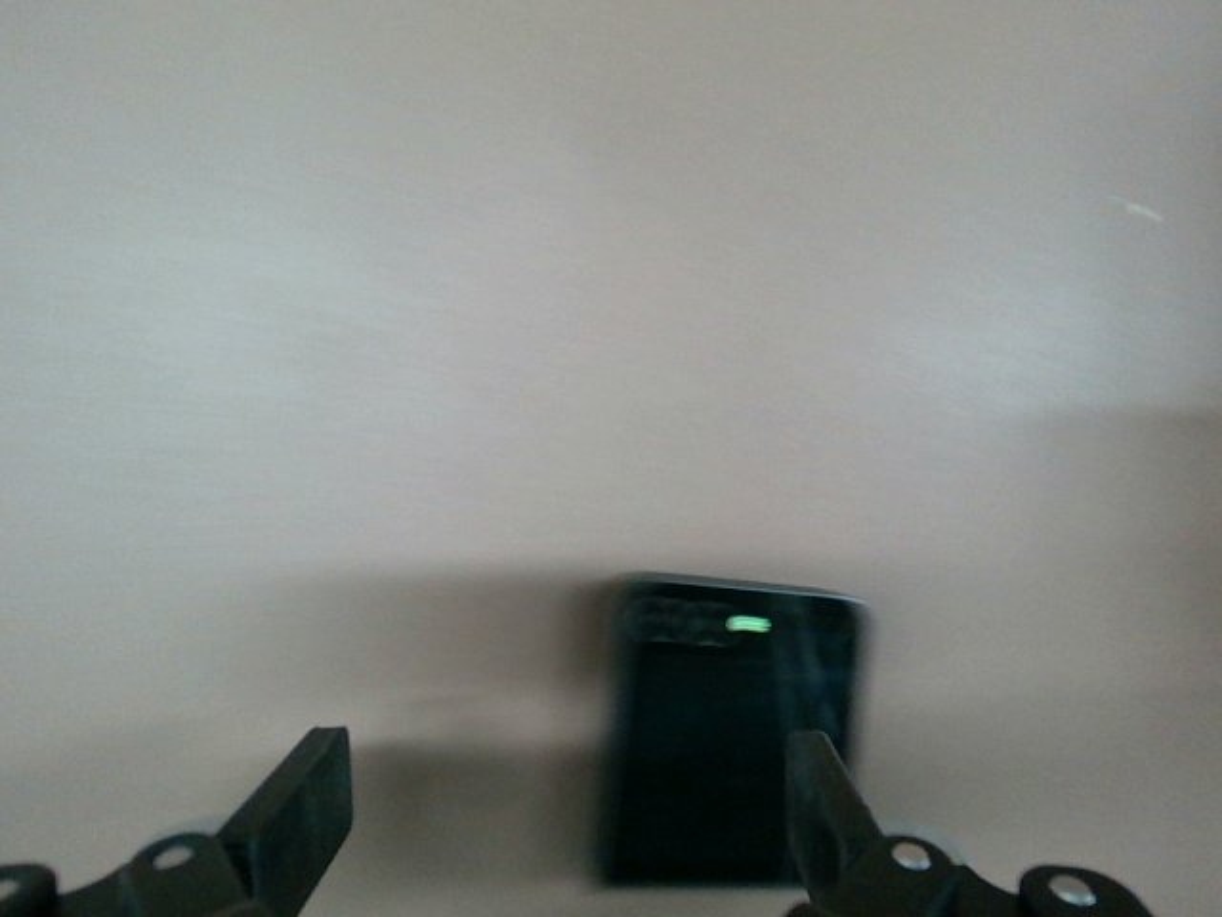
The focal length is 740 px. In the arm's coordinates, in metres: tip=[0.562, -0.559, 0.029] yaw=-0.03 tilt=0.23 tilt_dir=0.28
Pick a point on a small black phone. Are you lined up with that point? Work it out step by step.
Small black phone: at (732, 667)
Going straight down, the gripper lands at: (547, 692)
Offset right in the image ≈ 0.048 m
Offset up in the image ≈ 0.006 m
Image right, in the arm's axes = (cos(yaw), sin(yaw)) = (cos(-0.03), sin(-0.03)) = (1.000, -0.030)
Image up, in the arm's axes = (-sin(yaw), cos(yaw)) = (0.030, 1.000)
Move = offset right × image right + offset up × image up = 0.048 × (1.000, -0.030) + 0.006 × (0.030, 1.000) = (0.048, 0.005) m
New position = tip + move = (0.562, -0.559) + (0.048, 0.005) = (0.610, -0.554) m
Length of the move = √(0.048² + 0.005²) = 0.048 m
Lined up (within 0.02 m)? 0.048 ≥ 0.02, so no
